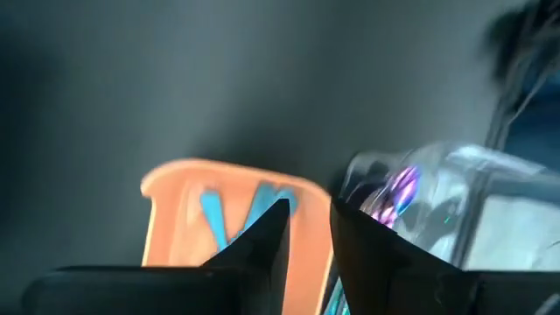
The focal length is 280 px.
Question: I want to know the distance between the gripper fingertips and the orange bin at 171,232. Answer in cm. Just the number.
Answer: 19.8

